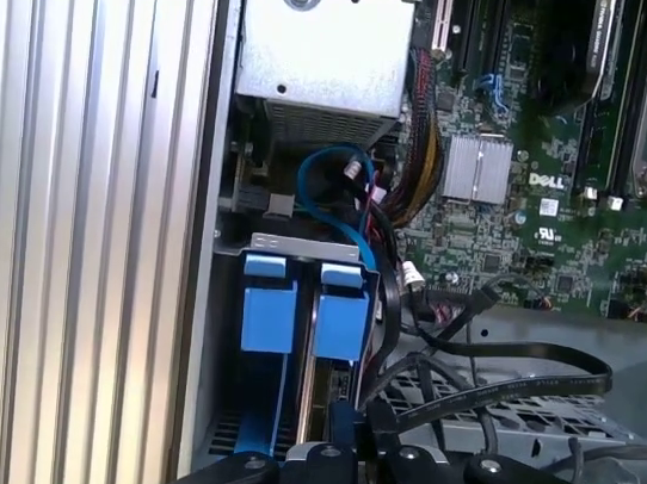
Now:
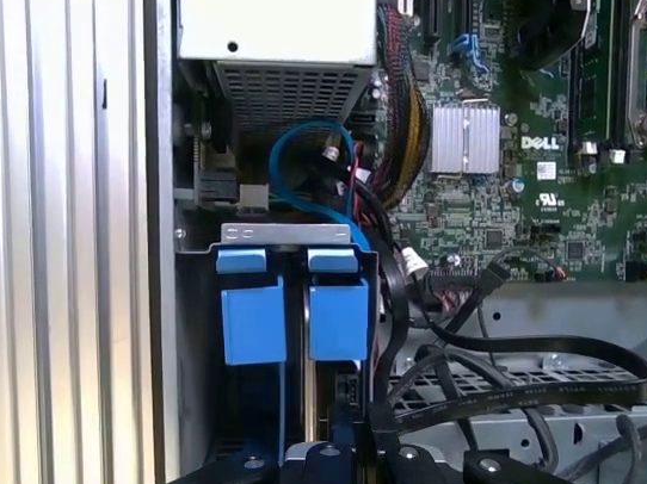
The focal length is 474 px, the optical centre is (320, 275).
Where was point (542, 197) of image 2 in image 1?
[541, 231]
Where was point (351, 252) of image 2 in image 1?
[358, 270]
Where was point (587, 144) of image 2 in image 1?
[589, 189]
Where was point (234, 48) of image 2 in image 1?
[283, 90]
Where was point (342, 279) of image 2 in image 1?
[347, 292]
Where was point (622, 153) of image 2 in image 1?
[620, 201]
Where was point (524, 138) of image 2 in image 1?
[532, 175]
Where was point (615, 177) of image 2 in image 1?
[611, 221]
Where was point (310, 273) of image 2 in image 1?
[322, 283]
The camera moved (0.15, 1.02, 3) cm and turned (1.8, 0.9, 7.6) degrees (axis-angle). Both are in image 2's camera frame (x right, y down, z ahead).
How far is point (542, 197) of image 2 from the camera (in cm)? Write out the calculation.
In image 1: (541, 231)
Lens distortion: small
Corrected for the turn = (541, 231) rotated by (-1.8, -0.9, -7.6) degrees = (525, 218)
Shift in y = 218 - 197 = 21 px
Pixels from centre = 218 - 275 = -57 px
Depth = (focal length × move down - pixels from centre × move ahead) / shift = (474 × 1.02 - (-57) × 3) / 21 = (483.48 - (-171)) / 21 = 654.48 / 21 = 31.2 cm
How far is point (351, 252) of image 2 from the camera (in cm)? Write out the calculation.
In image 1: (358, 270)
Lens distortion: small
Corrected for the turn = (358, 270) rotated by (-1.8, -0.9, -7.6) degrees = (351, 280)
Shift in y = 280 - 252 = 28 px
Pixels from centre = 280 - 275 = 5 px
Depth = (focal length × move down - pixels from centre × move ahead) / shift = (474 × 1.02 - 5 × 3) / 28 = (483.48 - 15) / 28 = 468.48 / 28 = 16.7 cm
